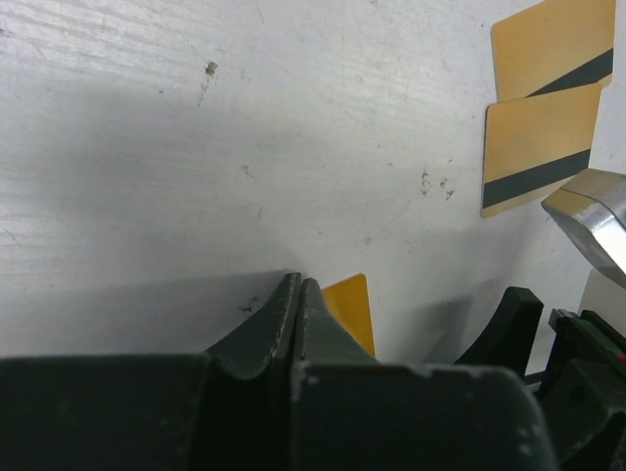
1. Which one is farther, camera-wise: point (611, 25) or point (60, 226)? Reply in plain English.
Of point (611, 25) and point (60, 226), the camera is farther from point (611, 25).
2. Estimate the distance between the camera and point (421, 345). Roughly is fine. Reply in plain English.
The depth of point (421, 345) is 20 cm.
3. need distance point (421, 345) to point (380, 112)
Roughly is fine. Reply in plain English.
distance from point (421, 345) to point (380, 112) is roughly 12 cm
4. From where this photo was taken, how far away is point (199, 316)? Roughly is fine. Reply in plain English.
The scene depth at point (199, 316) is 14 cm.
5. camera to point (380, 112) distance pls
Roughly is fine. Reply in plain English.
In this image, the depth of point (380, 112) is roughly 15 cm.
